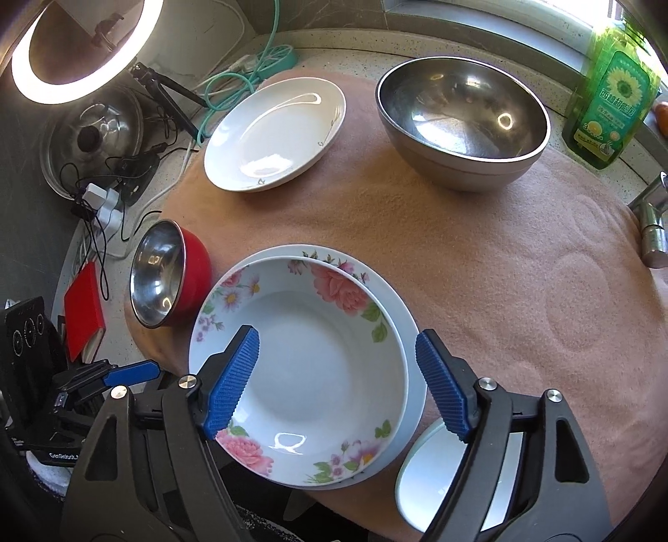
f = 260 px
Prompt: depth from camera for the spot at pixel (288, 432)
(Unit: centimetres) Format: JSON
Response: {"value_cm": 16.6}

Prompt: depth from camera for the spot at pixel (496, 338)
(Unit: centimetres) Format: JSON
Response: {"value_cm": 16.3}

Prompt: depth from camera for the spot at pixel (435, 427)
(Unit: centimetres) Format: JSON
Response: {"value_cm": 11.4}

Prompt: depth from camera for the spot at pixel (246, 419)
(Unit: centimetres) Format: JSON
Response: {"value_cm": 17.9}

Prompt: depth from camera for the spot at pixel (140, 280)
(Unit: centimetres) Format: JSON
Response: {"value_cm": 23.1}

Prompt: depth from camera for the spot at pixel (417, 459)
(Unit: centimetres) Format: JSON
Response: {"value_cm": 11.1}

